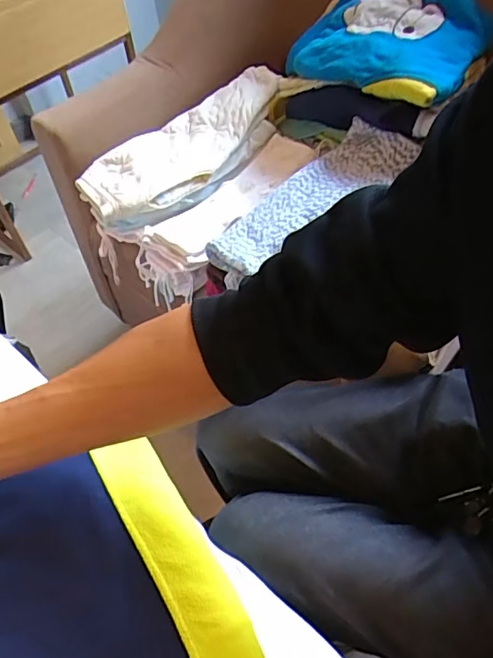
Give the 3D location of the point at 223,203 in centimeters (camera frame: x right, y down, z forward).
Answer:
(-4.0, -22.1, 93.0)

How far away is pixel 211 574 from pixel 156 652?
7.2cm

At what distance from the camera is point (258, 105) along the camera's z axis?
1.003 metres

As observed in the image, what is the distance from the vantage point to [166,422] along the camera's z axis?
16.44 inches

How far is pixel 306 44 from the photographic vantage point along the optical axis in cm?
94.5

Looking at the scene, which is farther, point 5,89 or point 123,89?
point 5,89

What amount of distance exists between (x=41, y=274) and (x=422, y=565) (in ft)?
4.302

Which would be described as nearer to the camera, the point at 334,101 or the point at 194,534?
the point at 194,534

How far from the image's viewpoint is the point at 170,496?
50.1cm

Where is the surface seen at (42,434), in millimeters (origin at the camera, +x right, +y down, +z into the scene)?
(-162, 84, 410)

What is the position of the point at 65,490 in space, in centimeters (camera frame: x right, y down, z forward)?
(-16.3, 14.6, 46.6)

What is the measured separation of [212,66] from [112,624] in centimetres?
102.4

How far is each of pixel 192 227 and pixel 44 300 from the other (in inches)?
28.33

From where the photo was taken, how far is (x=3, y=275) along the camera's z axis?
147.2 centimetres

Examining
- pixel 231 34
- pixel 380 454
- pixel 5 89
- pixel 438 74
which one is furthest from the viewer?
pixel 5 89

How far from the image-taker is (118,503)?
0.473 m

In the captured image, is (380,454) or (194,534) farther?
(380,454)

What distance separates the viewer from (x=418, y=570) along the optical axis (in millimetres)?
481

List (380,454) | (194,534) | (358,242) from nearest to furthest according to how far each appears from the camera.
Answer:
(358,242)
(194,534)
(380,454)

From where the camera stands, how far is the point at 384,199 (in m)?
0.331

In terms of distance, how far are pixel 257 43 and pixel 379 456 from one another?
37.25 inches

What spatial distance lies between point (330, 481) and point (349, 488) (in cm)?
2.2

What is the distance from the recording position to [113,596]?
0.429 meters
